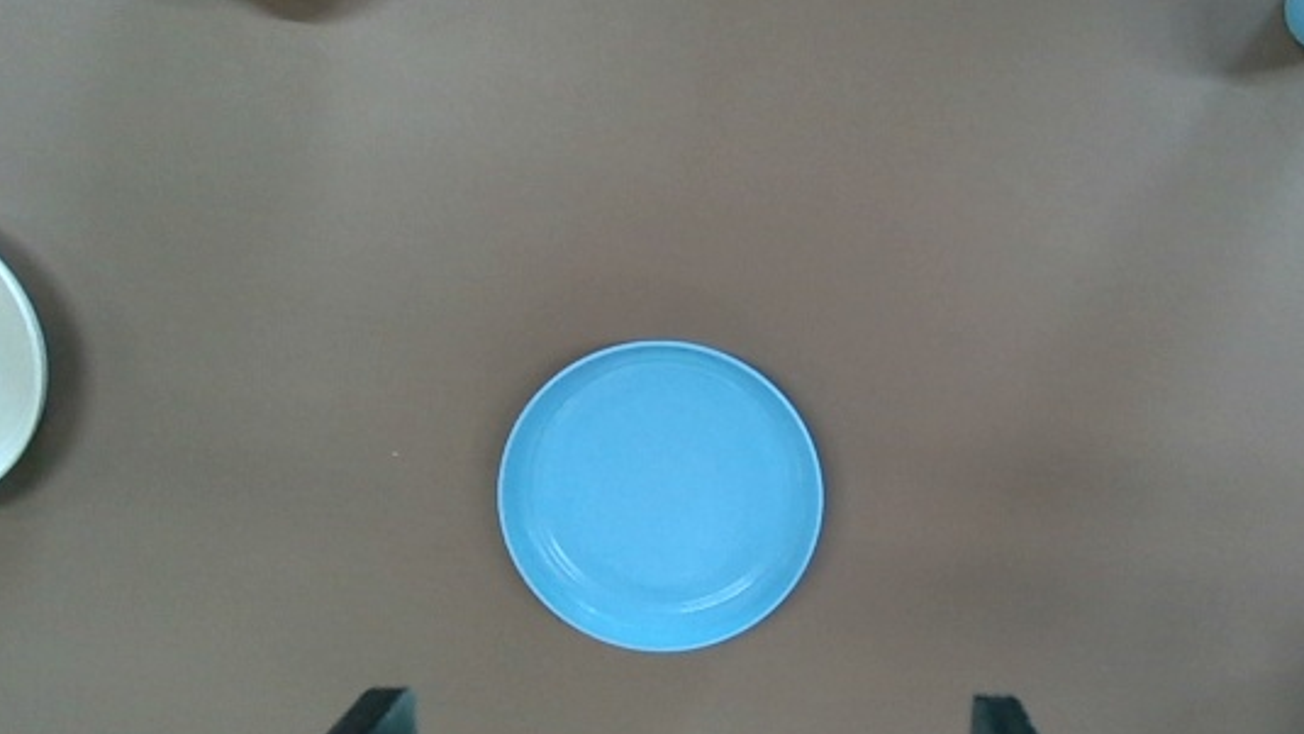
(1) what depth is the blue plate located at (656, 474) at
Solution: 59.7 cm
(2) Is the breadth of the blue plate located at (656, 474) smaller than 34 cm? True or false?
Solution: true
